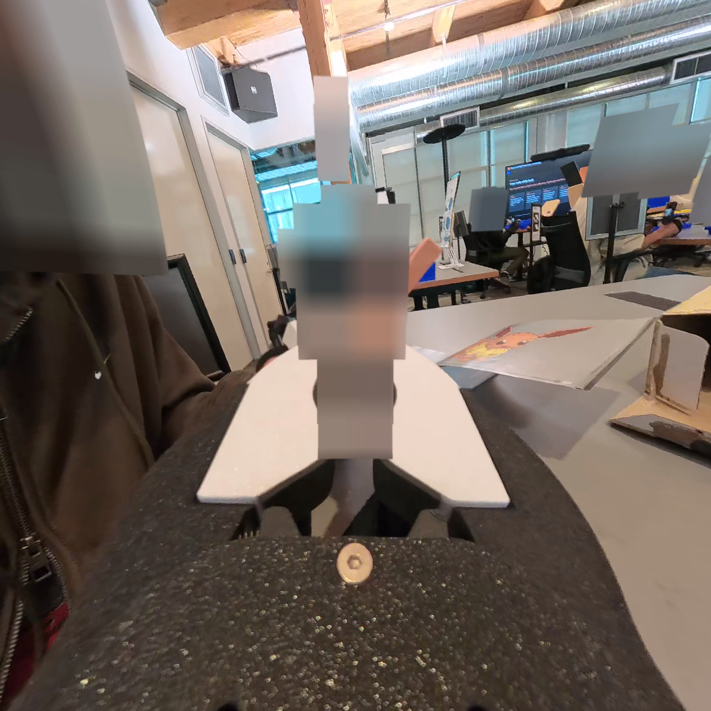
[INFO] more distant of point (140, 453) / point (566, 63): Point (566, 63).
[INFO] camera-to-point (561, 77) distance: 4.00 m.
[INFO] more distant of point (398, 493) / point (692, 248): Point (692, 248).
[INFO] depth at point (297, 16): 3.04 m.
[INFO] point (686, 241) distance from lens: 1.72 m.
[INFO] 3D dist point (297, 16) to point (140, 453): 4.52 m.
